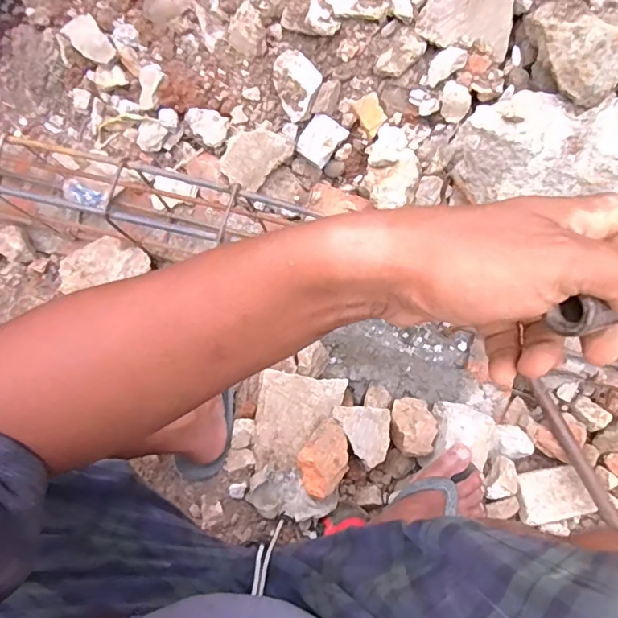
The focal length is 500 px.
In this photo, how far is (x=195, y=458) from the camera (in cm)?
68.2

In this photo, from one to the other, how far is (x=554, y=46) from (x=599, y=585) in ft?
2.213

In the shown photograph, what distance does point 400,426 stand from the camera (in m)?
0.706

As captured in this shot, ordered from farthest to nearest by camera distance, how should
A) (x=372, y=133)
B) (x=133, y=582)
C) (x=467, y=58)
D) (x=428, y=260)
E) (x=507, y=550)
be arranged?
(x=372, y=133) > (x=467, y=58) > (x=133, y=582) > (x=507, y=550) > (x=428, y=260)

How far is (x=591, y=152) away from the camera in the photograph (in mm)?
661

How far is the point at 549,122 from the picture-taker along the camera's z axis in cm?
67.8

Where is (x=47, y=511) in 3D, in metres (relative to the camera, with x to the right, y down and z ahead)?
(-0.199, 0.156, 0.403)

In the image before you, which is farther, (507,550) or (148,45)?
(148,45)

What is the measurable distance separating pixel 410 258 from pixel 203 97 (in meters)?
0.752

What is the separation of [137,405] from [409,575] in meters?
0.242

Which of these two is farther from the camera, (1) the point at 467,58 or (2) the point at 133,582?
(1) the point at 467,58

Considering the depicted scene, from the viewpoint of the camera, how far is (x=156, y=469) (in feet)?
2.300

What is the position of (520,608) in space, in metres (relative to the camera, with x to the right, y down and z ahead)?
(0.117, 0.165, 0.267)

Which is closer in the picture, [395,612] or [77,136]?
[395,612]

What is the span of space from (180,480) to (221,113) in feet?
1.894

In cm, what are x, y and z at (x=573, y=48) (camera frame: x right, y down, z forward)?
(35.6, -35.0, 64.7)

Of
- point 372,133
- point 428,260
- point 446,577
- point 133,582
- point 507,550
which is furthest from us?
point 372,133

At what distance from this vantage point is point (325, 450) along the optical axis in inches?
25.73

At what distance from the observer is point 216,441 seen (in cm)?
69.4

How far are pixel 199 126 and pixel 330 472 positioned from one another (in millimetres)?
587

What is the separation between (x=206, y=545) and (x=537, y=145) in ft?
2.170

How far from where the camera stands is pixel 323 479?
642mm

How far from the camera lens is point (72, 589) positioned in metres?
0.398
